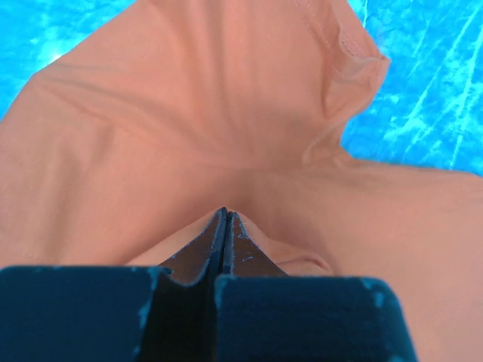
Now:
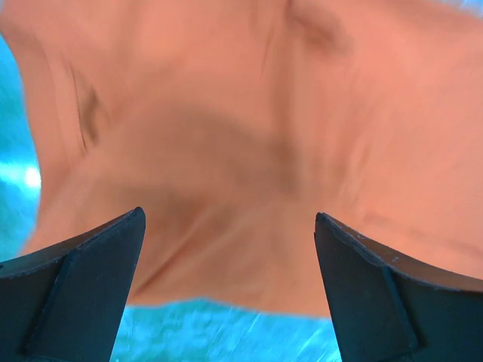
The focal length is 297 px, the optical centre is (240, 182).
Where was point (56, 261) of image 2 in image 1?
on the gripper
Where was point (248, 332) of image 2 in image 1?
out of view
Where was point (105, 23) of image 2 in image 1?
[37, 229]
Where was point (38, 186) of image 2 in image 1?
out of view
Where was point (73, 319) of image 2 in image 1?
on the gripper
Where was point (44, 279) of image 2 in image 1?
on the gripper
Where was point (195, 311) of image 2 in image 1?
out of view
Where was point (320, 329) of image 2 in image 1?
out of view
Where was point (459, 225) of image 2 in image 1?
out of view
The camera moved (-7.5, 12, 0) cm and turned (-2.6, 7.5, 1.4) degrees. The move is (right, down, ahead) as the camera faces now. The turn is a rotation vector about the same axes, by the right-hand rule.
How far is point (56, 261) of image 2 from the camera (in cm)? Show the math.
Same point in image 1: it moves with the camera, so can't triangulate
Depth ≈ 8.2 cm
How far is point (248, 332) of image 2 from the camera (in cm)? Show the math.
Same point in image 1: out of view, so can't triangulate
Depth ≈ 26.8 cm
